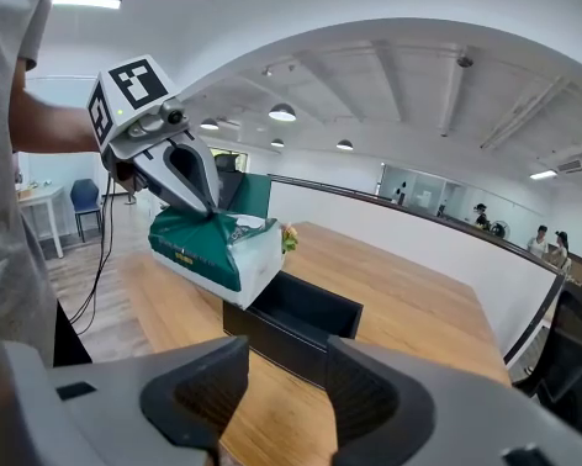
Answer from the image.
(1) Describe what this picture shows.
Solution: A hand-held gripper holds a green and white package above a black open box on a wooden table in a bright office, with another gripper's jaws in the foreground.
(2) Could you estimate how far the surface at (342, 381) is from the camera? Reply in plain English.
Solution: The depth is 7.5 cm.
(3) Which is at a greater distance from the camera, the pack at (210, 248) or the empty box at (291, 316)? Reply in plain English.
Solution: Farther: the empty box
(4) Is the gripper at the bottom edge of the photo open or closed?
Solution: Open
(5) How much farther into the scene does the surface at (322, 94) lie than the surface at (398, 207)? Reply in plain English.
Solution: Roughly 334.7 cm.
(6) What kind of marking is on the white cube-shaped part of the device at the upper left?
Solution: Black and white square marker patterns
